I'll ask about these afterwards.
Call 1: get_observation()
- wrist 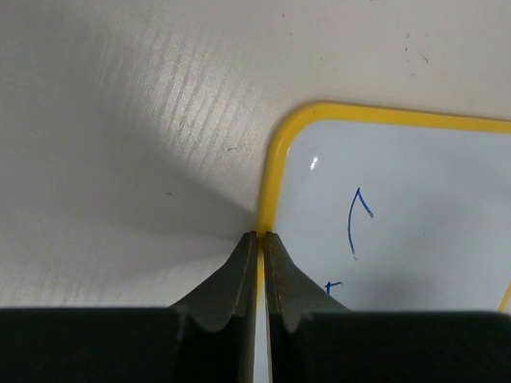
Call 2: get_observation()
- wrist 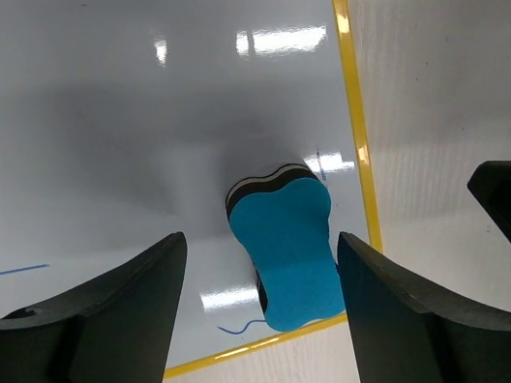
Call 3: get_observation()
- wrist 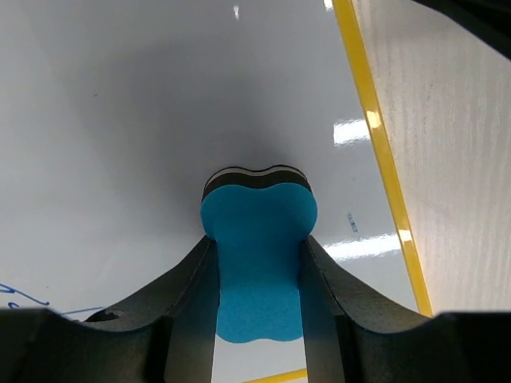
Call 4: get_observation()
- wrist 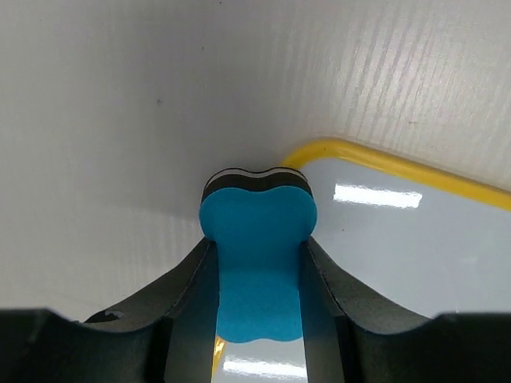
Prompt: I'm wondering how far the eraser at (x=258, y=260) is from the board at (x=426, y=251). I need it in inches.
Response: about 3.0 inches

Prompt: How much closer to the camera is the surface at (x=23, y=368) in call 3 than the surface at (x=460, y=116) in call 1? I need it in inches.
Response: 5.5 inches

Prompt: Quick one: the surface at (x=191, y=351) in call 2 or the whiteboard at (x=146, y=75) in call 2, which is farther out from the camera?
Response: the surface at (x=191, y=351) in call 2

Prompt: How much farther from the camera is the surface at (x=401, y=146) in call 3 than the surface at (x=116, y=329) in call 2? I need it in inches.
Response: 2.2 inches

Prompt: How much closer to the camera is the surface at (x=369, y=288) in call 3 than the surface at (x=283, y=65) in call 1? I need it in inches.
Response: 1.6 inches

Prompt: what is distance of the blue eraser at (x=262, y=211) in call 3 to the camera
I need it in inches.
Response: about 5.1 inches

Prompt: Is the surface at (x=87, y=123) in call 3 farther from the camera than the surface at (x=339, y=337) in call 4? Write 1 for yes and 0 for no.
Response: 1

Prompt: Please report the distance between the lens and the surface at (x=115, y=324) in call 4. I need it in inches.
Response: about 2.5 inches

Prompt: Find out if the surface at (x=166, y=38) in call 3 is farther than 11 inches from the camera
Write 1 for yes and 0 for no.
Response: 0

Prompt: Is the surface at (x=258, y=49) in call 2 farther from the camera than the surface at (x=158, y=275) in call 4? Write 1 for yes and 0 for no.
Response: 0

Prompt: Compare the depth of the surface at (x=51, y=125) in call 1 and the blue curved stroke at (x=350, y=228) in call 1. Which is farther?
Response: the blue curved stroke at (x=350, y=228) in call 1

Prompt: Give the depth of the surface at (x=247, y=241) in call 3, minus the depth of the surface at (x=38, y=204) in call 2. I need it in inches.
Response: -0.8 inches

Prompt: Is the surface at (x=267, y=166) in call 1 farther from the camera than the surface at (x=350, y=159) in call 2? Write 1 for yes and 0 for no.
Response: 0

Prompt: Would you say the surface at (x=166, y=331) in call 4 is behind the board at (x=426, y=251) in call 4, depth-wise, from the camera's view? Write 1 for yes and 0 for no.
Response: 0

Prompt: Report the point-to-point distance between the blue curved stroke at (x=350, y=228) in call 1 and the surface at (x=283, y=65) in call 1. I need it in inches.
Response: about 3.0 inches

